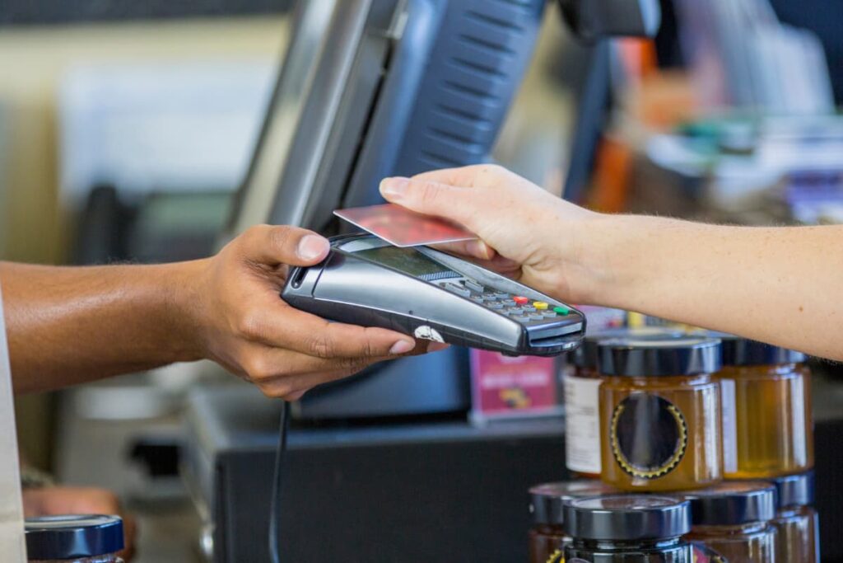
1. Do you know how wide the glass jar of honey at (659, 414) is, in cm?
Roughly 6.8 centimeters.
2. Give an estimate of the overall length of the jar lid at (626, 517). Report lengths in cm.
It's about 6.7 centimeters long.
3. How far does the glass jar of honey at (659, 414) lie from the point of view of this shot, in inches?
The depth is 44.8 inches.
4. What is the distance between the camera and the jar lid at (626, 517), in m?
Somewhere near 1.051 meters.
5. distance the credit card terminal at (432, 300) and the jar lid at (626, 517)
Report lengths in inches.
About 6.2 inches apart.
